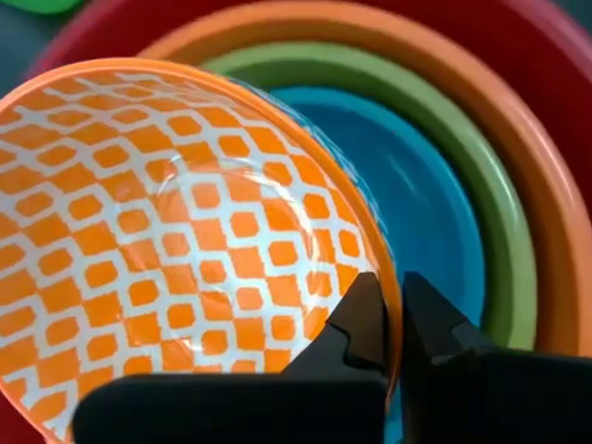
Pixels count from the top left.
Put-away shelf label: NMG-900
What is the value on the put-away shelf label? NMG-900
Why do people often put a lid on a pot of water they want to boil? To heat it faster
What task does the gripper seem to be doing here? Stacking or unstacking bowls
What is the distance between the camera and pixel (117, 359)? 0.145 meters.
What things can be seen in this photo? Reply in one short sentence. A black gripper holds a patterned orange and white bowl over nested blue, green, orange and red bowls.
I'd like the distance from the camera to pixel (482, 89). 0.135 meters.
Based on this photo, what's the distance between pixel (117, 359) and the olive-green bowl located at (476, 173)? 0.145 meters.
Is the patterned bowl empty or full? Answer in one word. Empty
